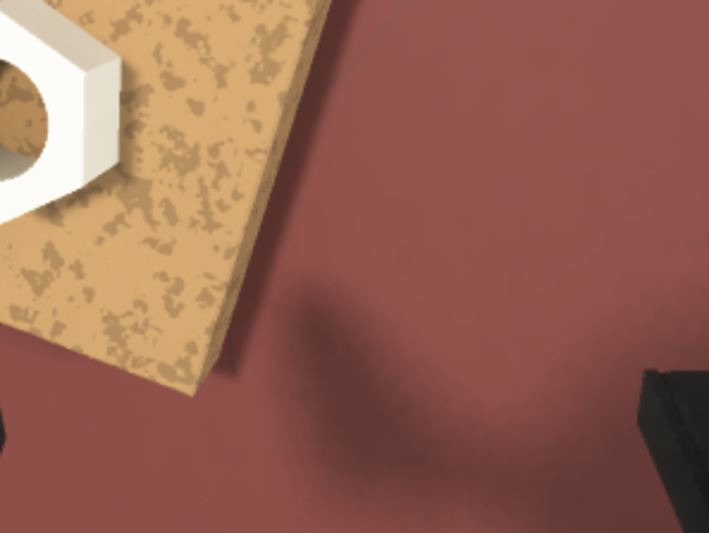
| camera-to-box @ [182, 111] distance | 22.2 cm |
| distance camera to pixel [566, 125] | 23.5 cm |
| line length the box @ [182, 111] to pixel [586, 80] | 8.4 cm |
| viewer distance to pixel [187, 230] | 23.0 cm |
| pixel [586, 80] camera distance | 23.2 cm |
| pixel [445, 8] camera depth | 23.1 cm |
